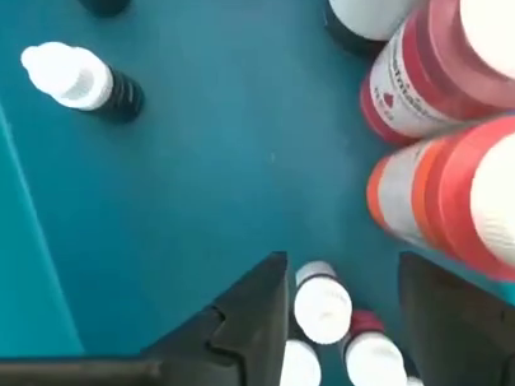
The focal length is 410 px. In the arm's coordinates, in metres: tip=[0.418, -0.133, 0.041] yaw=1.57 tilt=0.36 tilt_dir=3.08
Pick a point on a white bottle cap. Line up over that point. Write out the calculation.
White bottle cap: pixel (322, 307)
Where the gripper would land: (328, 243)
Offset right in the picture ≈ -0.006 m
Offset up in the picture ≈ -0.013 m
Picture right, in the arm's axes = (cos(yaw), sin(yaw)) = (cos(1.57), sin(1.57)) = (0.001, 1.000)
Picture up, in the arm's axes = (-sin(yaw), cos(yaw)) = (-1.000, 0.001)
Move = offset right × picture right + offset up × picture up = -0.006 × (0.001, 1.000) + (-0.013) × (-1.000, 0.001) = (0.013, -0.006) m
Target = tip + move = (0.418, -0.133) + (0.013, -0.006) = (0.431, -0.139) m
Length of the move = √(0.013² + (-0.006)²) = 0.014 m
Already lined up (within 0.02 m)? 0.014 < 0.02, so yes
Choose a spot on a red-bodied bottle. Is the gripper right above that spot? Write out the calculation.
Red-bodied bottle: pixel (443, 71)
Where the gripper would land: (328, 243)
Offset right in the picture ≈ 0.017 m
Offset up in the picture ≈ 0.044 m
Picture right, in the arm's axes = (cos(yaw), sin(yaw)) = (cos(1.57), sin(1.57)) = (0.001, 1.000)
Picture up, in the arm's axes = (-sin(yaw), cos(yaw)) = (-1.000, 0.001)
Move = offset right × picture right + offset up × picture up = 0.017 × (0.001, 1.000) + 0.044 × (-1.000, 0.001) = (-0.044, 0.017) m
Target = tip + move = (0.418, -0.133) + (-0.044, 0.017) = (0.374, -0.116) m
Length of the move = √((-0.044)² + 0.017²) = 0.047 m
Lined up (within 0.02 m)? 0.047 ≥ 0.02, so no
